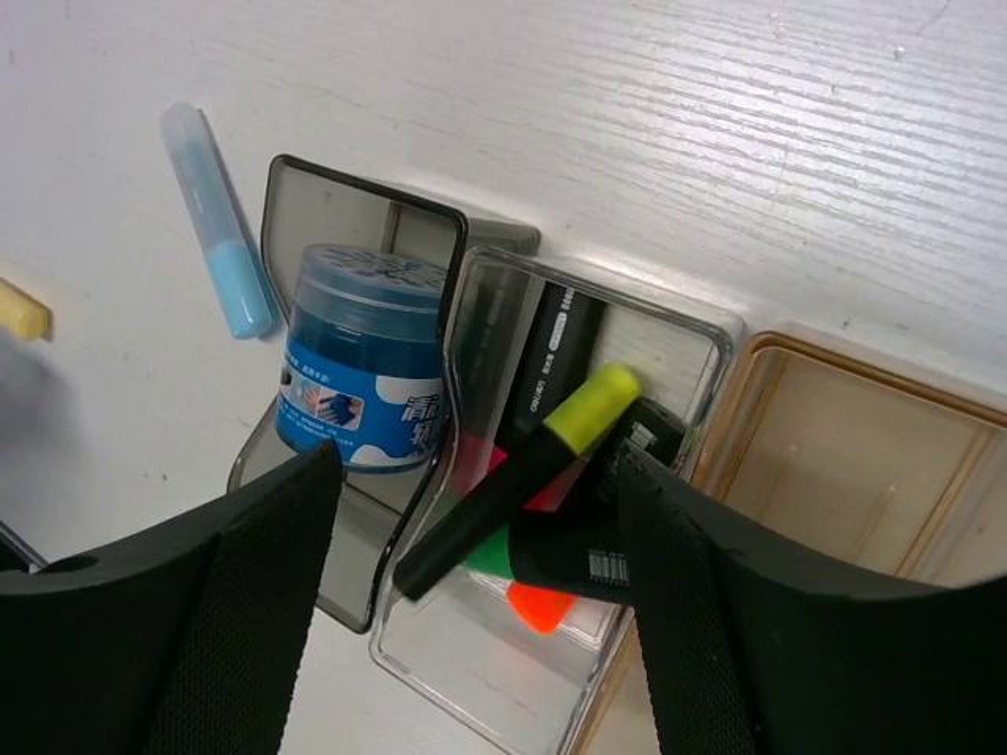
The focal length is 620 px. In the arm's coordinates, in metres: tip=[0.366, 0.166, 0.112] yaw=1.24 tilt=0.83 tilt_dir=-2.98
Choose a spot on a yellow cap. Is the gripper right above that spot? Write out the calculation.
Yellow cap: pixel (600, 401)
Where the gripper would land: (575, 405)
Offset right in the picture ≈ 0.007 m
Offset up in the picture ≈ 0.001 m
Picture right, in the arm's axes = (cos(yaw), sin(yaw)) = (cos(1.24), sin(1.24)) = (0.325, 0.946)
Picture up, in the arm's axes = (-sin(yaw), cos(yaw)) = (-0.946, 0.325)
Move = offset right × picture right + offset up × picture up = 0.007 × (0.325, 0.946) + 0.001 × (-0.946, 0.325) = (0.001, 0.007) m
New position = tip + move = (0.366, 0.166) + (0.001, 0.007) = (0.367, 0.173) m
Length of the move = √(0.001² + 0.007²) = 0.007 m
Lined up (within 0.02 m)? 0.007 < 0.02, so yes
